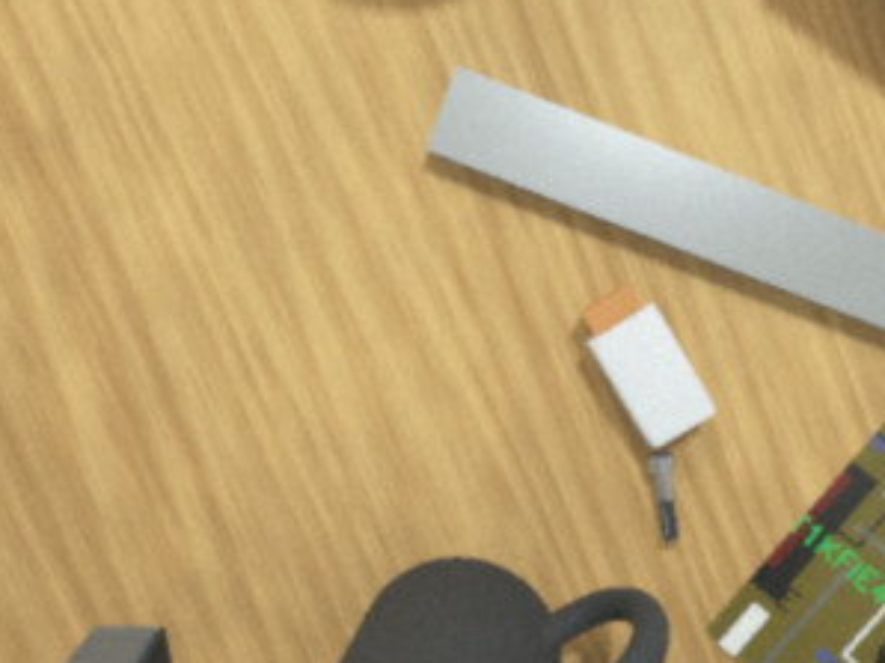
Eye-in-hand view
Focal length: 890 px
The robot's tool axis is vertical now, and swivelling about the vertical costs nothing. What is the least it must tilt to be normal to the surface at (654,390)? about 0 deg
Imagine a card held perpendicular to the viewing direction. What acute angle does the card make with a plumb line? about 83 deg
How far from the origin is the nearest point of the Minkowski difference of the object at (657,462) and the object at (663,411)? about 0.004 metres
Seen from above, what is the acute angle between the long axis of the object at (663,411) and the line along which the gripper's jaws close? about 57 deg
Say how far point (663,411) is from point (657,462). about 0.018 metres
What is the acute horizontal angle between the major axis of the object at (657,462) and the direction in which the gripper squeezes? about 81 deg
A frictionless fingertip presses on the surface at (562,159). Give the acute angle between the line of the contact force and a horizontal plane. about 90 deg
